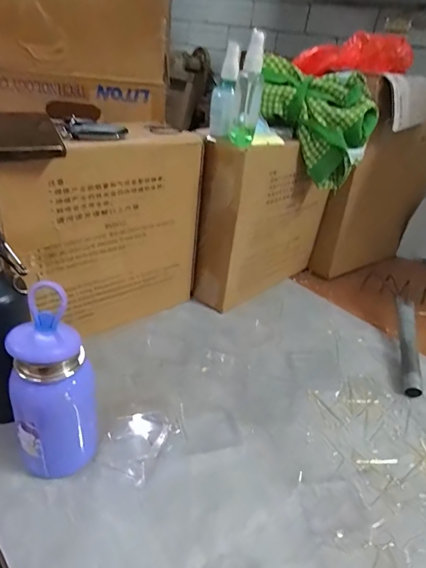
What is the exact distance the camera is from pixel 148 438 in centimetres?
46.3

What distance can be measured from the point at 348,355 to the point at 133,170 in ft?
1.393

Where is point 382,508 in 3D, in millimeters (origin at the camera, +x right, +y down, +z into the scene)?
(176, 234, 425)

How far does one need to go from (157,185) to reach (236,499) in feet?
1.318

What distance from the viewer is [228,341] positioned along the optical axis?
2.063 feet

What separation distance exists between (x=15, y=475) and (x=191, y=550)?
0.624ft

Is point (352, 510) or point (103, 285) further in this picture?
point (103, 285)

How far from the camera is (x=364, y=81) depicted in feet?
2.115

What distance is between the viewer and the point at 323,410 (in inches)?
21.12

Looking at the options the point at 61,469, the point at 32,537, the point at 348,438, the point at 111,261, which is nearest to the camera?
the point at 32,537

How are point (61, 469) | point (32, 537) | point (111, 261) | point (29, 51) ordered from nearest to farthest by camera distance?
point (32, 537) → point (61, 469) → point (111, 261) → point (29, 51)

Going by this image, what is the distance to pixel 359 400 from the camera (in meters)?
0.559

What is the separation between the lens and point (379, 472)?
462 mm

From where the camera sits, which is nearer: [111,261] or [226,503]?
[226,503]

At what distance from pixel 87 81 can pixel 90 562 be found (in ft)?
2.266

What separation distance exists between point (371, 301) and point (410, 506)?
1.527ft

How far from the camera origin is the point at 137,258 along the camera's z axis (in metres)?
0.607

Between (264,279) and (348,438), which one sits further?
(264,279)

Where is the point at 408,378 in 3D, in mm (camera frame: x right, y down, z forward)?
(275, 133, 573)

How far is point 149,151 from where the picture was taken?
53.1 cm

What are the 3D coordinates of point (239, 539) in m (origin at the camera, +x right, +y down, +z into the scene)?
(0.025, 0.240, 0.383)

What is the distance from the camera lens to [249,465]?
0.453 meters

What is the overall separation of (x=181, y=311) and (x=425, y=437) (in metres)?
0.393
